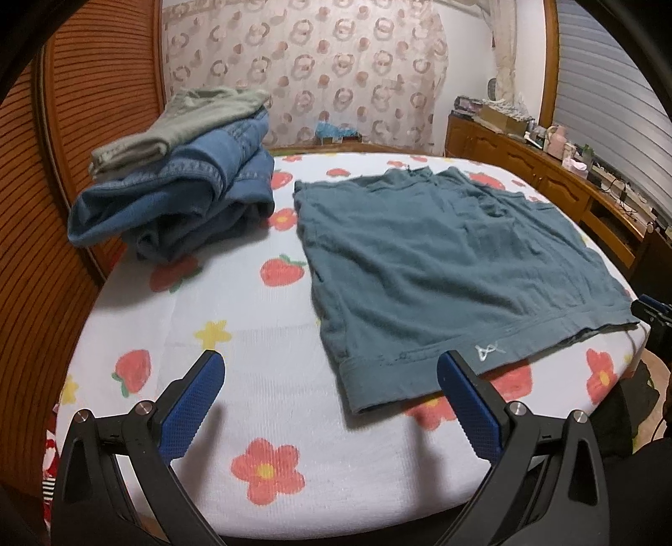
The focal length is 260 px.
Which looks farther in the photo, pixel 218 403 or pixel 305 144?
pixel 305 144

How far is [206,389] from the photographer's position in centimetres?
9.3

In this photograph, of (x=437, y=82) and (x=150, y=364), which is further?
(x=437, y=82)

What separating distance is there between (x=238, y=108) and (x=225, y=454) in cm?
30.3

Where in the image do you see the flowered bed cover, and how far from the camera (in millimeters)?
[261, 420], 118 millimeters

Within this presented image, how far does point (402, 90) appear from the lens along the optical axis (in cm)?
165.4

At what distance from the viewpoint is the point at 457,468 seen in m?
0.10

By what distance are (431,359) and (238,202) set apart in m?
0.19

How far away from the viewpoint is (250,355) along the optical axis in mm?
147

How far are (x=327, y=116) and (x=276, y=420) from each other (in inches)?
87.30

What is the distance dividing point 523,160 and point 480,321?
169.7cm

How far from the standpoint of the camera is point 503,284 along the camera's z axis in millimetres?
182

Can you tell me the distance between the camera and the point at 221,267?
0.20 m

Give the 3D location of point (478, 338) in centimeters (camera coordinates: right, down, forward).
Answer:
(9.5, 3.5, 14.5)

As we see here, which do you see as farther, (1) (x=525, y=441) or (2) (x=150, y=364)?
(2) (x=150, y=364)

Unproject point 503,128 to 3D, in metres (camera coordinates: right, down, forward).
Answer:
(1.224, -1.096, 1.291)

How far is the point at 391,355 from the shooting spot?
5.40 inches

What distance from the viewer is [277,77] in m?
1.54
